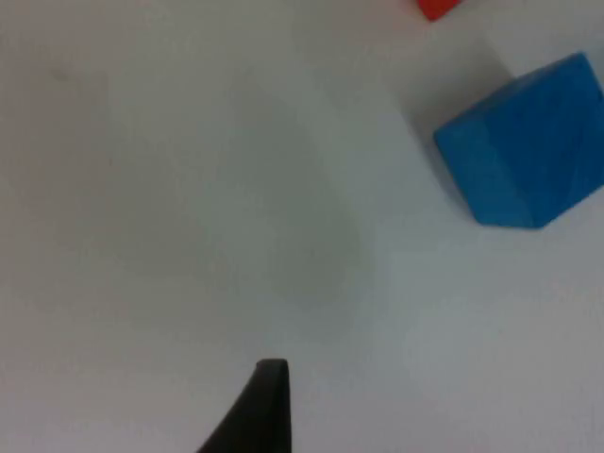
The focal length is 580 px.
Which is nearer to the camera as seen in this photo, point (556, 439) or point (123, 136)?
point (123, 136)

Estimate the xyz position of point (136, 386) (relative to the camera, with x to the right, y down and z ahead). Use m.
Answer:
(-0.071, 0.063, 0.245)

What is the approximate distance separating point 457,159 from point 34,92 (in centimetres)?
17.9

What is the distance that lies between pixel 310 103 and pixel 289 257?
0.226 feet

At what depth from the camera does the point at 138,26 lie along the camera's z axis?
0.243 meters

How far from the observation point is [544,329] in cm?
27.9

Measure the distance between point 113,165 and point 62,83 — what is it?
0.126 feet

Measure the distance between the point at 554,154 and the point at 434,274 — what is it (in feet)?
0.247

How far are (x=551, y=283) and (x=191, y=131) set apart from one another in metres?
0.182

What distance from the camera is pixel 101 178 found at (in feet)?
0.797

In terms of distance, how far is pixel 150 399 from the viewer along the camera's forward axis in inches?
9.70

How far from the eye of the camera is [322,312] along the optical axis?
261mm

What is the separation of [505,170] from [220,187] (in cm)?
11.7

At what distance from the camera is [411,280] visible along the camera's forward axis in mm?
267

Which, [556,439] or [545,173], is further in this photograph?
[556,439]

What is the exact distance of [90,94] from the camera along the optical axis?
0.790 feet

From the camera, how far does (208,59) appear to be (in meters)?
0.248

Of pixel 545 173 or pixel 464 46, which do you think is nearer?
pixel 545 173

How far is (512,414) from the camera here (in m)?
0.278

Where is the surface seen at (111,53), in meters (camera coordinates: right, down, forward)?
(-0.080, -0.076, 0.241)

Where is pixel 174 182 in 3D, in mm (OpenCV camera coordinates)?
(-56, -23, 248)
